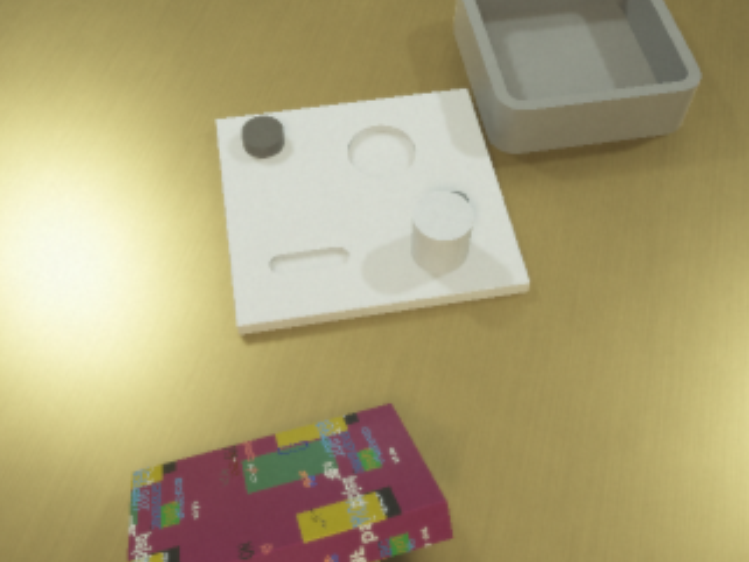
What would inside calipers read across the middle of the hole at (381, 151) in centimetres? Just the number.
4.1

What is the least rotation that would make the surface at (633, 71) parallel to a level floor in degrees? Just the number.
0

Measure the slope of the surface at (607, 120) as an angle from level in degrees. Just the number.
90

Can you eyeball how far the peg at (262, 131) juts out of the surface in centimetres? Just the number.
1.0

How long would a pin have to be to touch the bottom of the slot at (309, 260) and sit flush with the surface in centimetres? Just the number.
0.4

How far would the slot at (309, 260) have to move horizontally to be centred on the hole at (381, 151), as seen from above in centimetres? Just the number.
8.6

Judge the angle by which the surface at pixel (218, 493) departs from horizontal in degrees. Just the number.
39

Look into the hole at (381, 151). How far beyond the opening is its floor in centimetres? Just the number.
0.5

